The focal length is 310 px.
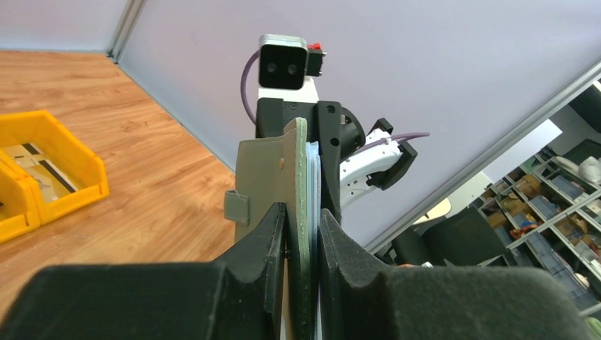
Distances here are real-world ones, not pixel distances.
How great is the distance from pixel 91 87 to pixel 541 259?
526.6 centimetres

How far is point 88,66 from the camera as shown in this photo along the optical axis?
2.677 feet

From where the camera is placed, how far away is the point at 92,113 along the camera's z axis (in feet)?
2.33

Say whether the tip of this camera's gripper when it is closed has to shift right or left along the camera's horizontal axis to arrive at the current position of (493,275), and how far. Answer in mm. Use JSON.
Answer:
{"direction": "right", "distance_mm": 21}

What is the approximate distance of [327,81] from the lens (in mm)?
839

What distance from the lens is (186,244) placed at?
0.63 meters

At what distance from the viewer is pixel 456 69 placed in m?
0.75

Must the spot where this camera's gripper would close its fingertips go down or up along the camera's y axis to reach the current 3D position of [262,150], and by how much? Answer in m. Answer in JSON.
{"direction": "up", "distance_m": 0.031}

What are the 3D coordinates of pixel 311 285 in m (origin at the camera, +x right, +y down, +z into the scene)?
(0.002, 0.040, 0.110)

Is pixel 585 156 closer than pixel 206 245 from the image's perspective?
No

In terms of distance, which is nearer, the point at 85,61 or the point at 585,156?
the point at 85,61

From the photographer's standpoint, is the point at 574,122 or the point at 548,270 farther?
the point at 574,122

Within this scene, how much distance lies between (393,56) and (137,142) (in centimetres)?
67.3

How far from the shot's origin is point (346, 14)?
77.1cm

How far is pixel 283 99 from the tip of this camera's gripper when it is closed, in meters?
0.14

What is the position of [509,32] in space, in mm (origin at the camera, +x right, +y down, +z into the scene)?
(469, -325, 697)

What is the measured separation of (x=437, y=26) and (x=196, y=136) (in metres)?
0.77

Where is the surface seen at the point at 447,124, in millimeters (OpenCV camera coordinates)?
(371, -128, 798)

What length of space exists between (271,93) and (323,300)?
0.695 feet

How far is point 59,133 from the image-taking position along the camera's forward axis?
53.5cm

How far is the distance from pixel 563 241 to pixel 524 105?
4.61 m

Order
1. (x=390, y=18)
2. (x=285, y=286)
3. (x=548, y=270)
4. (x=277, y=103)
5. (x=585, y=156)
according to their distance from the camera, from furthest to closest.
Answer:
1. (x=585, y=156)
2. (x=548, y=270)
3. (x=390, y=18)
4. (x=277, y=103)
5. (x=285, y=286)

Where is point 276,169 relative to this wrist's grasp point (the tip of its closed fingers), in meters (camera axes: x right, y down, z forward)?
(-0.015, -0.020, 0.015)

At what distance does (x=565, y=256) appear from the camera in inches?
158.85

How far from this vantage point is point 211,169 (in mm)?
861

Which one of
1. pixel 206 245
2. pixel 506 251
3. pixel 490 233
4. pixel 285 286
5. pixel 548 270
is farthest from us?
pixel 548 270

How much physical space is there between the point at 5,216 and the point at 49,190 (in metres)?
0.08
